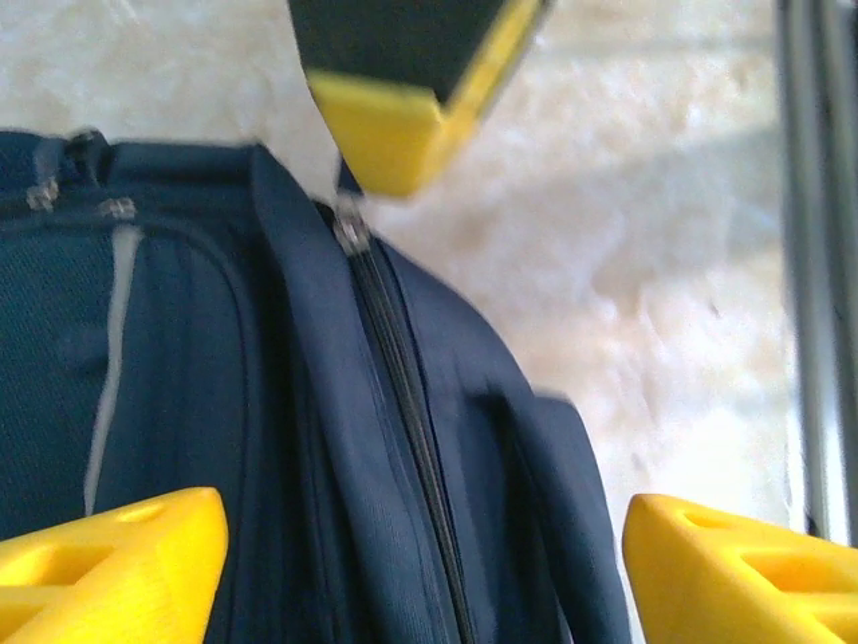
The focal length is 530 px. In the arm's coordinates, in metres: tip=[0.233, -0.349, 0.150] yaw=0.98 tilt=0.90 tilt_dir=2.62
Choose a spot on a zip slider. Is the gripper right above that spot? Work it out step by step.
Zip slider: at (353, 234)
Going straight down, the gripper lands at: (452, 552)
Error right in the picture ≈ -0.025 m
Error up in the picture ≈ 0.083 m
Picture right, in the arm's axes = (cos(yaw), sin(yaw)) = (cos(0.98), sin(0.98)) = (0.557, 0.830)
Picture up, in the arm's axes = (-sin(yaw), cos(yaw)) = (-0.830, 0.557)
Move = error right × picture right + error up × picture up = -0.025 × (0.557, 0.830) + 0.083 × (-0.830, 0.557) = (-0.083, 0.025) m
New position = tip + move = (0.233, -0.349) + (-0.083, 0.025) = (0.150, -0.324) m
Distance to move = √((-0.083)² + 0.025²) = 0.087 m
Lined up (within 0.02 m)? 0.087 ≥ 0.02, so no
